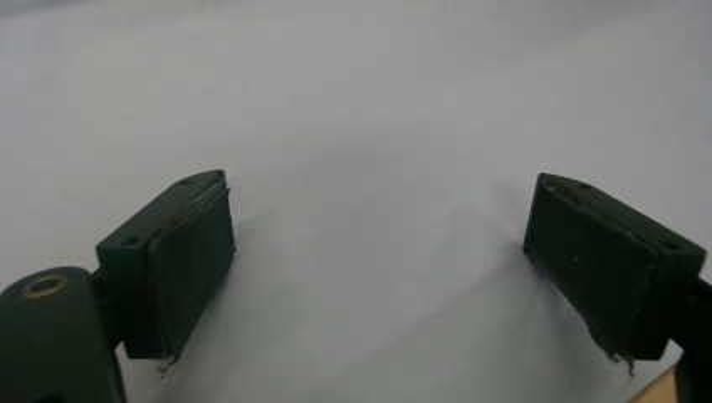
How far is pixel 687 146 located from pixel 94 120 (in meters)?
0.212

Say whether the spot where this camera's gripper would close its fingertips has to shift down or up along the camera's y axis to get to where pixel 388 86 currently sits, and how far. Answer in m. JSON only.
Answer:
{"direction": "up", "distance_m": 0.041}

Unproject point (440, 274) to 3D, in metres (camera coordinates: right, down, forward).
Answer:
(0.023, 0.020, 0.101)

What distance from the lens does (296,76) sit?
0.145 metres

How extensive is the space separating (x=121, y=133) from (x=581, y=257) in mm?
143

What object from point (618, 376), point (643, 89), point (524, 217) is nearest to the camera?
point (618, 376)

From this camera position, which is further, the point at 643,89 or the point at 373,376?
the point at 643,89

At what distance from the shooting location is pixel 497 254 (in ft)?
0.343

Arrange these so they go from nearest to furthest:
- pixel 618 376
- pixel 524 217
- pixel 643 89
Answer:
pixel 618 376, pixel 524 217, pixel 643 89

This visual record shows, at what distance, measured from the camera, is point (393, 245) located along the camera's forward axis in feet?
0.345

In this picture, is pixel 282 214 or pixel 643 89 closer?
pixel 282 214

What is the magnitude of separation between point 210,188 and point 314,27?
0.112 m

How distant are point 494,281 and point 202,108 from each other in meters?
0.115

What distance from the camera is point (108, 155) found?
0.121 m

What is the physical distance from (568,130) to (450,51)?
0.192 ft

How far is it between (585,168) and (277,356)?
11.4 cm

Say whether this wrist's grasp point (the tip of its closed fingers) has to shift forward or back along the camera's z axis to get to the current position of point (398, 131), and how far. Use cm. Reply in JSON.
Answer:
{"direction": "forward", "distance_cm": 2.2}

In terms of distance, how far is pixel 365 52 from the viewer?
15.4 cm

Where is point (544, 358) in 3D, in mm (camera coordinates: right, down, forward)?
(47, 39, 90)

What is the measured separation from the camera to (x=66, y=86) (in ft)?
0.457

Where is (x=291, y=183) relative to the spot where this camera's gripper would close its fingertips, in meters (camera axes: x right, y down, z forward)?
(-0.025, -0.001, 0.009)

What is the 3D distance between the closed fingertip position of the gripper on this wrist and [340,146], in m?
0.025

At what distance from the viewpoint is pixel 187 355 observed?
8.8cm

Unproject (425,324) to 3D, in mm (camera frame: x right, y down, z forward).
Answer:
(18, 32, 93)

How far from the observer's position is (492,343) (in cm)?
9.1

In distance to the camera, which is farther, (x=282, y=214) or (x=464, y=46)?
(x=464, y=46)

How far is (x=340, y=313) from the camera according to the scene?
0.094 m
